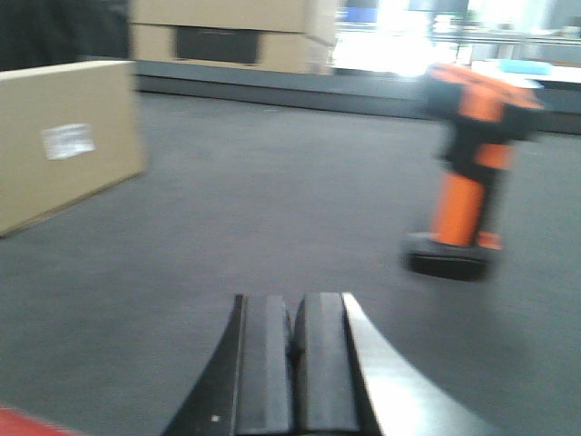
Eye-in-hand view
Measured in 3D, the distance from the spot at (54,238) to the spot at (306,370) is 0.451 meters.
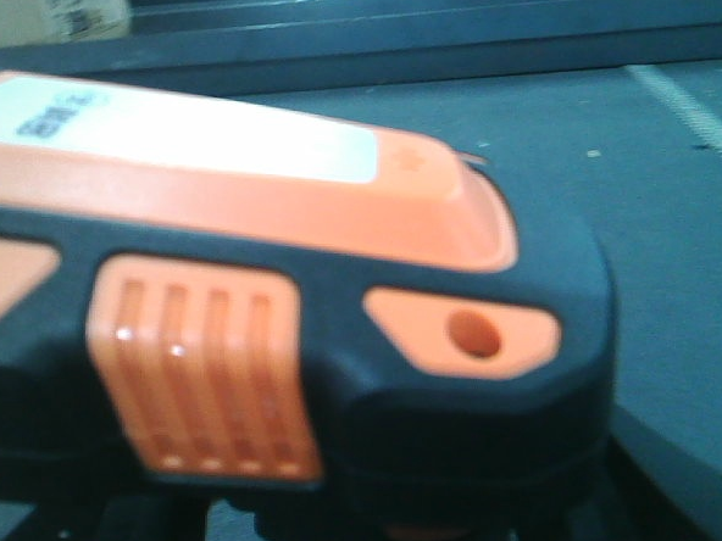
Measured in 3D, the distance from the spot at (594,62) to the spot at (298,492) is 0.752 meters.
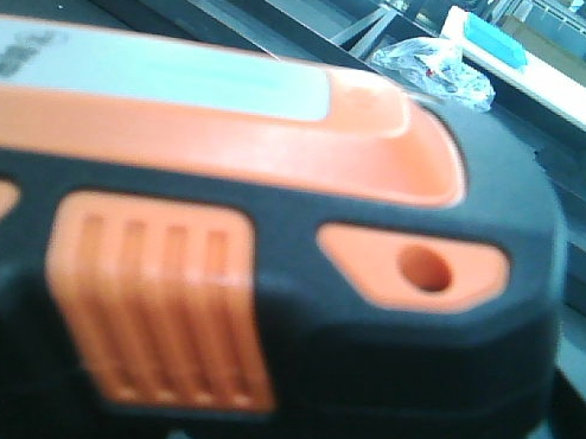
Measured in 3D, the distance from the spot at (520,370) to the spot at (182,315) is 0.035 meters.
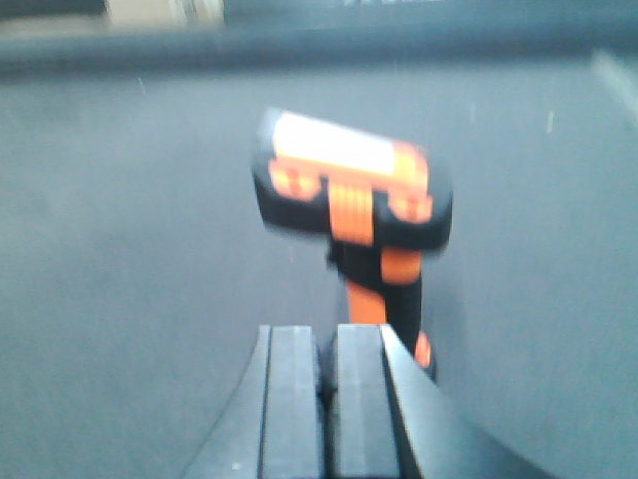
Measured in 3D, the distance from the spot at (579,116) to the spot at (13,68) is 0.981 meters.
